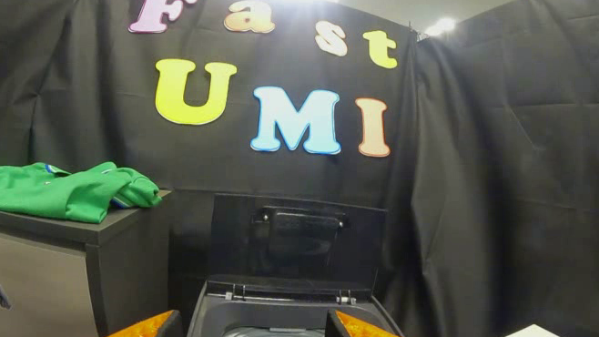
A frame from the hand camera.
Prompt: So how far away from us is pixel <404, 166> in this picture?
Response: Somewhere near 50.9 inches.

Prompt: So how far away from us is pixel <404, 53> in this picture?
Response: Somewhere near 57.2 inches.

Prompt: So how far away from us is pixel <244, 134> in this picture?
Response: Somewhere near 43.9 inches.

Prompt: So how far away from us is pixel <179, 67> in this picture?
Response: Somewhere near 41.6 inches.

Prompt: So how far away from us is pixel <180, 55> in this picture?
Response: Somewhere near 42.1 inches.

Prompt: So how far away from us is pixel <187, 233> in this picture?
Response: Somewhere near 39.0 inches.

